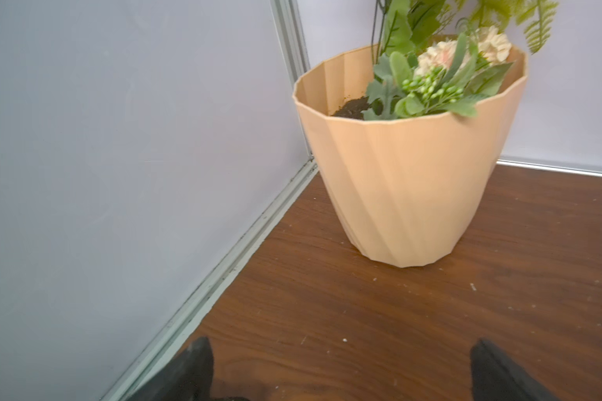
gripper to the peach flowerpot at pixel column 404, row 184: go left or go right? right
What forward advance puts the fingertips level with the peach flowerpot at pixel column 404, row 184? roughly 119 millimetres
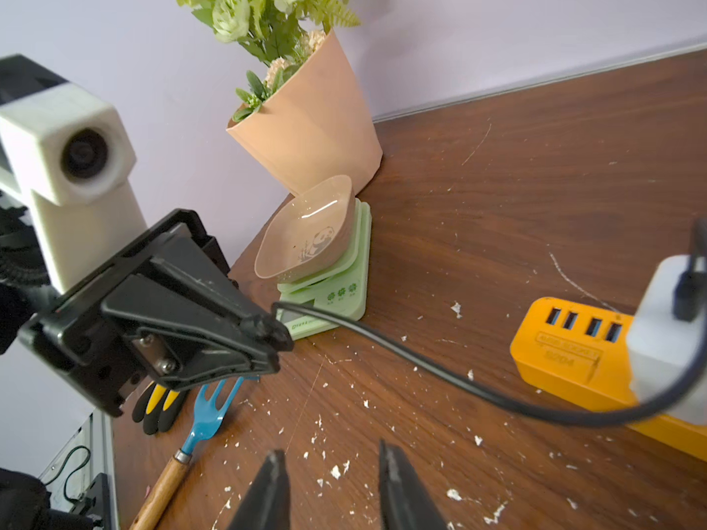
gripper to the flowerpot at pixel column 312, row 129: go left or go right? left
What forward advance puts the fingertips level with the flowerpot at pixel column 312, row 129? roughly 418 millimetres
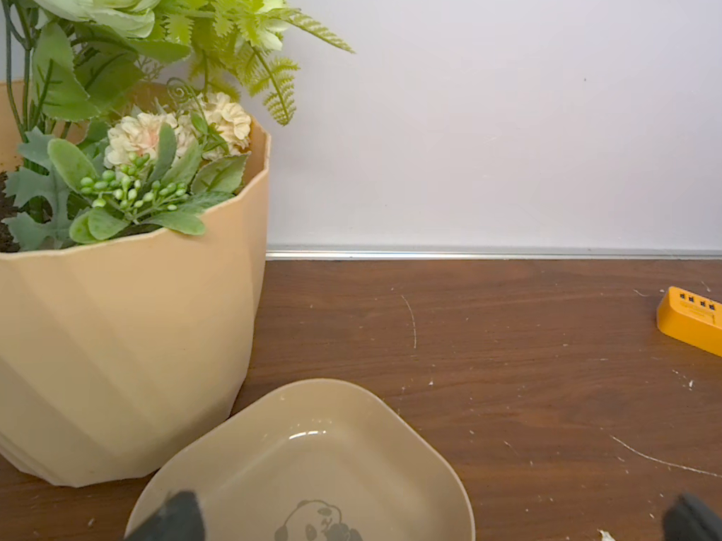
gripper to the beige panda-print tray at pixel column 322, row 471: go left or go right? left
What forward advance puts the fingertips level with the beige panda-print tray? roughly 129 millimetres
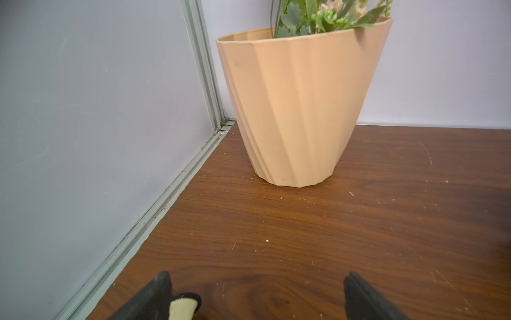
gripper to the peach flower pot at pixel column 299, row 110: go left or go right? right
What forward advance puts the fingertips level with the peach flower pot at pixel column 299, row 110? roughly 132 millimetres
